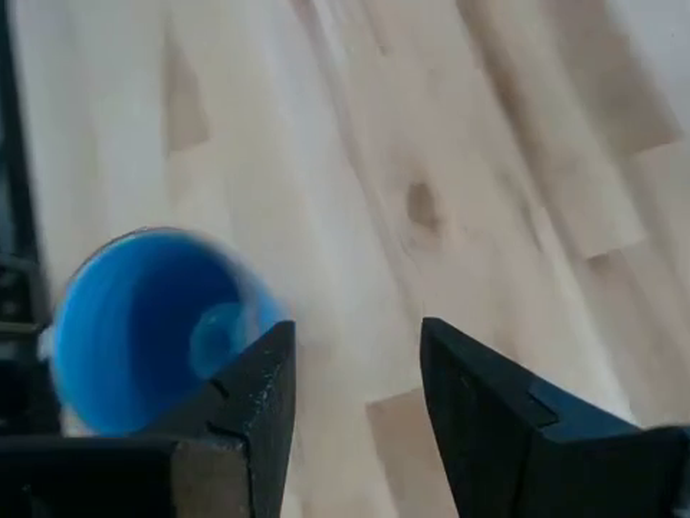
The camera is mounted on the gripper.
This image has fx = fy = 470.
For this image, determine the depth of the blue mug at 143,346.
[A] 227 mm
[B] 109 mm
A
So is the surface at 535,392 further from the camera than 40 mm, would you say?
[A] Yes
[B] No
A
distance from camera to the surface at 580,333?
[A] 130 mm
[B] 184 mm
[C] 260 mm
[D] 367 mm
C
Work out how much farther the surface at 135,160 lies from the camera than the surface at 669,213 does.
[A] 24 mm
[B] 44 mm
B
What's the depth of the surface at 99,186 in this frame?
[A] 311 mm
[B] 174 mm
A
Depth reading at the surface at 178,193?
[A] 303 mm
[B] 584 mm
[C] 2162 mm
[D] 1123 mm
A
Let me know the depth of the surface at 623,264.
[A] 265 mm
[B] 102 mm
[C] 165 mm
A
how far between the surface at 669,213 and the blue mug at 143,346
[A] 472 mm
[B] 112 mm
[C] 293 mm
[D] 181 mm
C
